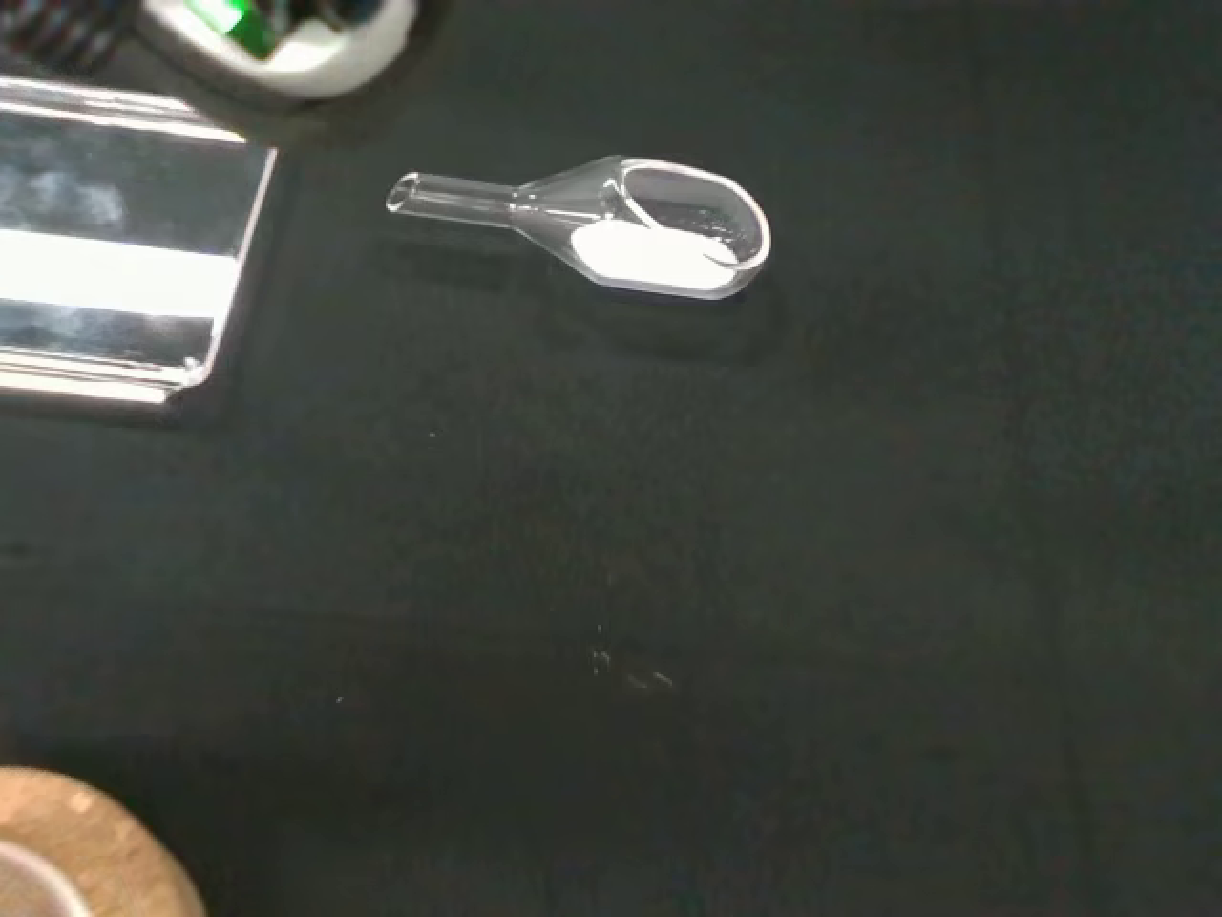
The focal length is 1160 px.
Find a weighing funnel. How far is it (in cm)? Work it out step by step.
Location: (638, 224)
Edges: (391, 189), (769, 243)
Apparent span = sqrt((769 - 391)^2 + (243 - 189)^2) = 382 px
True span: about 10.8 cm
Depth = focal length * true span / apparent span = 1160 * 10.8 / 382 = 32.8 cm
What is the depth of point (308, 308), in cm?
31.4
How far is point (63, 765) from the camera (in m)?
0.25
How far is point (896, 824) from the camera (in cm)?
26.3
